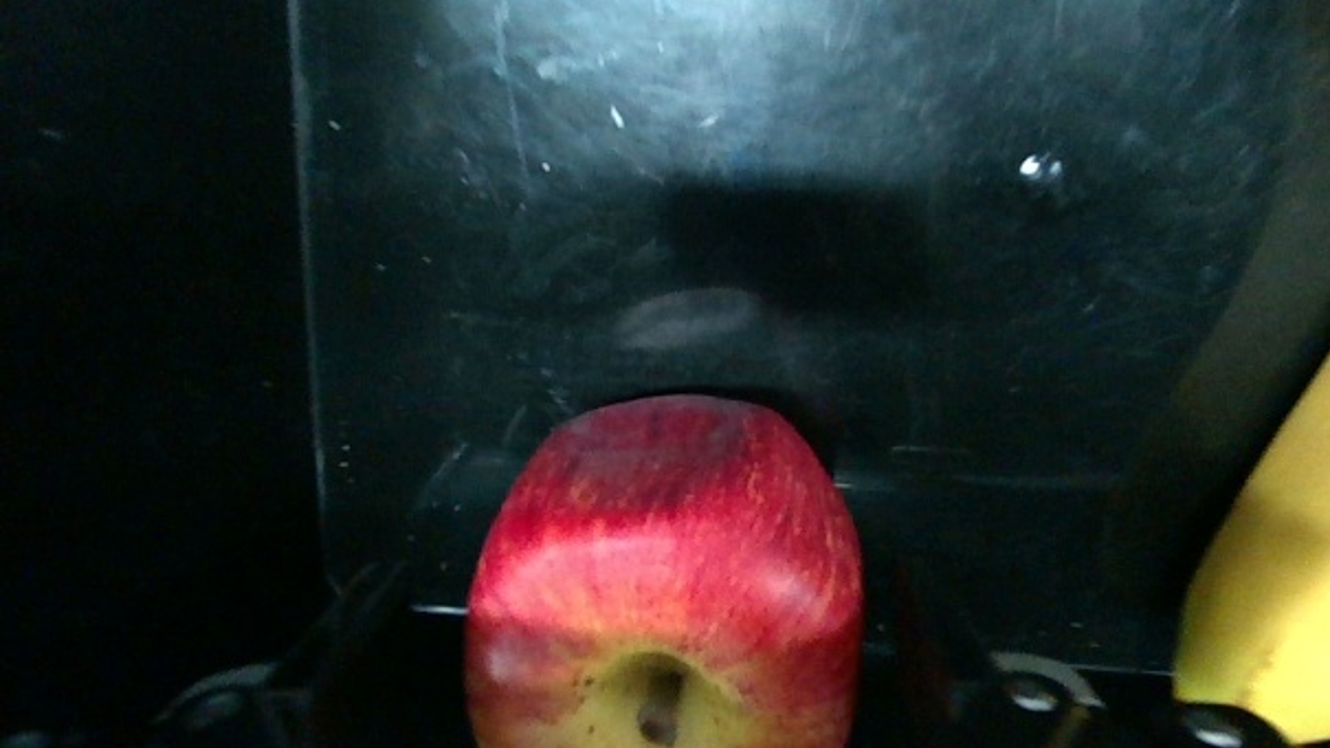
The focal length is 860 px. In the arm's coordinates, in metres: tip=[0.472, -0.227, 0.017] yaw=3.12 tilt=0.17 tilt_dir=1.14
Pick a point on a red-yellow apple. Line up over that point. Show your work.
Red-yellow apple: pixel (662, 630)
Where the gripper would land: (656, 582)
Offset right in the image ≈ 0.007 m
Offset up in the image ≈ 0.020 m, after correcting for the viewing angle (in raw pixels, the point is below the landing spot)
Image right, in the arm's axes = (cos(yaw), sin(yaw)) = (cos(3.12), sin(3.12)) = (-1.000, 0.022)
Image up, in the arm's axes = (-sin(yaw), cos(yaw)) = (-0.022, -1.000)
Move = offset right × image right + offset up × image up = 0.007 × (-1.000, 0.022) + 0.020 × (-0.022, -1.000) = (-0.007, -0.020) m
New position = tip + move = (0.472, -0.227) + (-0.007, -0.020) = (0.465, -0.247) m
Length of the move = √((-0.007)² + (-0.020)²) = 0.021 m
Lined up before moving (within 0.02 m)? 0.021 ≥ 0.02, so no
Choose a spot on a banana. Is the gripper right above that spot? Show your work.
Banana: pixel (1298, 597)
Where the gripper would land: (656, 582)
Offset right in the image ≈ 0.116 m
Offset up in the image ≈ 0.004 m
Image right, in the arm's axes = (cos(yaw), sin(yaw)) = (cos(3.12), sin(3.12)) = (-1.000, 0.022)
Image up, in the arm's axes = (-sin(yaw), cos(yaw)) = (-0.022, -1.000)
Move = offset right × image right + offset up × image up = 0.116 × (-1.000, 0.022) + 0.004 × (-0.022, -1.000) = (-0.116, -0.001) m
New position = tip + move = (0.472, -0.227) + (-0.116, -0.001) = (0.356, -0.228) m
Length of the move = √((-0.116)² + (-0.001)²) = 0.116 m
Lined up (within 0.02 m)? 0.116 ≥ 0.02, so no
